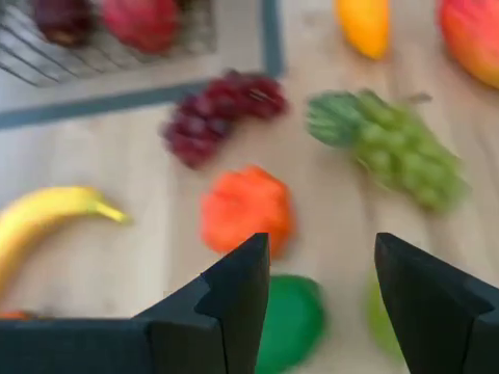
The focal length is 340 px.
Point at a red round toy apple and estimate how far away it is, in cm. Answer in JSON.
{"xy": [140, 20], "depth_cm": 35.9}
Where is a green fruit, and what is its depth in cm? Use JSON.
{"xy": [293, 327], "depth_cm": 22.1}
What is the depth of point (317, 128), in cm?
28.8
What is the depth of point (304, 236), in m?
0.301
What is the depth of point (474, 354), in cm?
5.7
